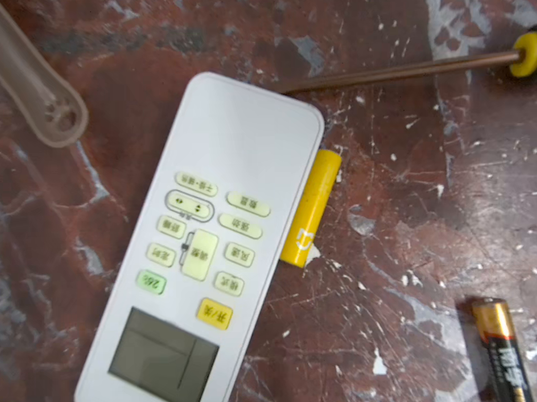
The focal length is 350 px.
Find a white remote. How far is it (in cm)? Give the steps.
Pixel: (216, 215)
Edge pixels: (129, 246), (265, 294)
Size in pixels = √((265 - 129)² + (294 - 246)²) = 144 px
Physical size ≈ 5.5 cm
Distance from the camera = focal length · physical size / size in pixels = 350 · 5.5 / 144 = 13.4 cm
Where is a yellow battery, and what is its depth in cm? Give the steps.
Pixel: (326, 166)
Edge pixels: (291, 264), (331, 151)
Size in pixels = √((331 - 291)² + (264 - 151)²) = 120 px
Physical size ≈ 4.3 cm
Distance from the camera = focal length · physical size / size in pixels = 350 · 4.3 / 120 = 12.5 cm
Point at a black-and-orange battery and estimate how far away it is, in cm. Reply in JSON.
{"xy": [490, 311], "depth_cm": 12.1}
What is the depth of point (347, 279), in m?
0.137
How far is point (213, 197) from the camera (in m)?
0.130
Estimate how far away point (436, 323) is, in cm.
13.1
